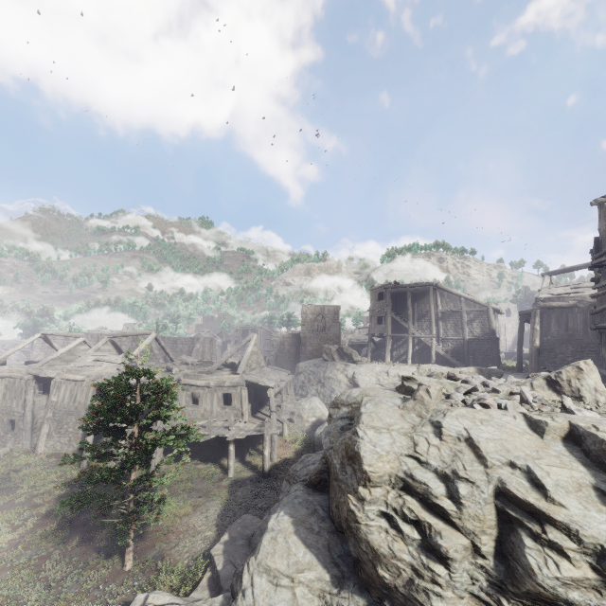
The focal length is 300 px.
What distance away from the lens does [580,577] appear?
5246mm

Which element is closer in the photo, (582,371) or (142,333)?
(582,371)

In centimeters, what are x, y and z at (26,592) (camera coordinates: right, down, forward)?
(-923, 964, 1010)

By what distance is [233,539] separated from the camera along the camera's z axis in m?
11.7

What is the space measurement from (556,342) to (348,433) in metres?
19.9

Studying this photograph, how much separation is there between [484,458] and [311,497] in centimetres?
573

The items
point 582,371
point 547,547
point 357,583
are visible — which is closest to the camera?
point 547,547

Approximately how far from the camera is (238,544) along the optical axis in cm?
1127

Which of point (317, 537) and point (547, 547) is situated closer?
point (547, 547)

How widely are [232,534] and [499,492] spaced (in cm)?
1033

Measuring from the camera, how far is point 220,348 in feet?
250

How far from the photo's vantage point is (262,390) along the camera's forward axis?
84.9 ft

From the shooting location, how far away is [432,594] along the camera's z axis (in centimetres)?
602

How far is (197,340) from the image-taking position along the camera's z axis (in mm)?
48031

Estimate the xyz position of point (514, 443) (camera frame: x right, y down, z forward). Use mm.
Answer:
(4870, 3236, 6973)

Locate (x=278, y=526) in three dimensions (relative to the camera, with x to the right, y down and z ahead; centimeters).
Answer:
(-71, 663, 897)

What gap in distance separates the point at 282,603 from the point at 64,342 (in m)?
45.6

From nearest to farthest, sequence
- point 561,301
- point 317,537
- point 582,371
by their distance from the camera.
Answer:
point 317,537 → point 582,371 → point 561,301

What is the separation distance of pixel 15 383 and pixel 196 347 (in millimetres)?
21250

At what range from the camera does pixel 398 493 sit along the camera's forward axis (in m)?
7.18

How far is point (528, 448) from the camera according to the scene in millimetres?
6855

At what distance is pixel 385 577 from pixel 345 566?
173 centimetres
